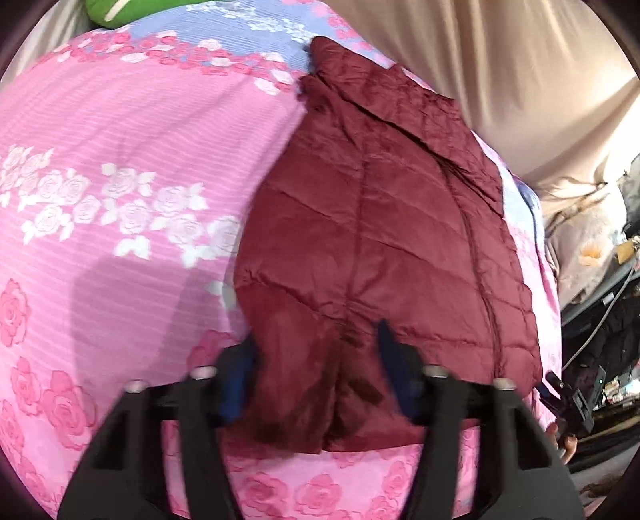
Prompt: Okay, pixel x=472, y=216 versus pixel x=317, y=359: which one's closer to the camera? Reply in plain English.
Response: Pixel x=317, y=359 is in front.

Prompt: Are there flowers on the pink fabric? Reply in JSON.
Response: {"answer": "yes"}

Prompt: Is it pixel x=207, y=67 or pixel x=147, y=270 that's closer to the camera? Reply in plain English.
Response: The closer one is pixel x=147, y=270.

Prompt: Which of pixel x=196, y=351 and pixel x=239, y=365 is the camera farther from? Reply in plain English.
Response: Probably pixel x=196, y=351.

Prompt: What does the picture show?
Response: A dark red quilted garment lies on pink floral fabric, with black gripper jaws in front of it and another gripper at the right.

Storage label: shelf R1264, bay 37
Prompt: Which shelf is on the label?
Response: The label says shelf R1264.

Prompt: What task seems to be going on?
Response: A two-armed robot seems to be folding or straightening a garment.

Prompt: distance camera pixel x=238, y=195
Reply in plain English.
Response: Pixel x=238, y=195 sits about 17.4 cm away.

